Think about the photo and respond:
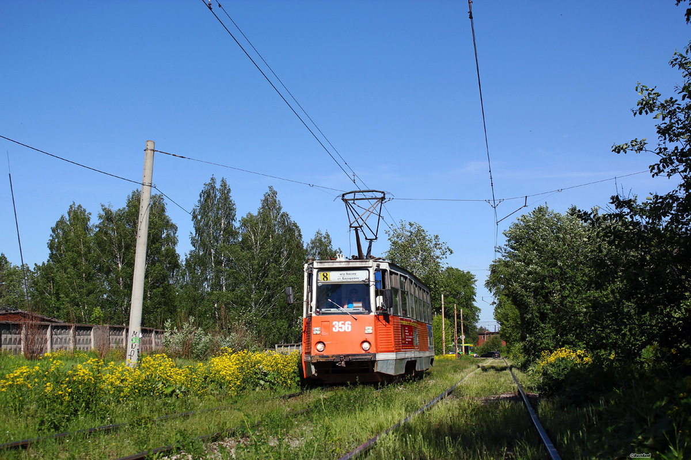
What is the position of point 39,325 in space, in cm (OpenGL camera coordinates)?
(-1007, -313, -1773)

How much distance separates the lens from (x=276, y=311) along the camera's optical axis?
43.1 meters

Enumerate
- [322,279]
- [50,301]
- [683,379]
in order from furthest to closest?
1. [50,301]
2. [322,279]
3. [683,379]

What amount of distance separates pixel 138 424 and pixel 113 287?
41856 mm

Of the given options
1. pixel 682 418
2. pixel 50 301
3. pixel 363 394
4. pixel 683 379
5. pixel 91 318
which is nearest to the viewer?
pixel 682 418

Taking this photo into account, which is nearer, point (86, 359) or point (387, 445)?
point (387, 445)

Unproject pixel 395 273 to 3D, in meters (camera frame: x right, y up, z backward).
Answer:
(1.22, -1.07, -13.23)

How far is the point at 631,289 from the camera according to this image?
812 cm

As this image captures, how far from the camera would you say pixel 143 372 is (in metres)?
9.71

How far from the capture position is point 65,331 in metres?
19.5

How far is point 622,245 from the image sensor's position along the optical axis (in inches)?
319

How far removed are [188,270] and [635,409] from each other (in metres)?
46.5

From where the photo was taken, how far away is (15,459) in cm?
517

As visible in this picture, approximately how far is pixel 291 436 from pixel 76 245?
161 ft

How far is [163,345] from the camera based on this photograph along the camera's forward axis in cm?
2319

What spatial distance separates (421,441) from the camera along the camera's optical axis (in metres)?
5.85

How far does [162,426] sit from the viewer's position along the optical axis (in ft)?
22.7

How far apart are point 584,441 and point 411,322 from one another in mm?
8765

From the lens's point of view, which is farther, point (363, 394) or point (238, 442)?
point (363, 394)

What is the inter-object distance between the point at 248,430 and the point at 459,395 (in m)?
6.75

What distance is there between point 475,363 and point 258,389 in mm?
30926

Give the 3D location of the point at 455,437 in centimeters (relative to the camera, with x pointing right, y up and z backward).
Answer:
(131, -248, -641)
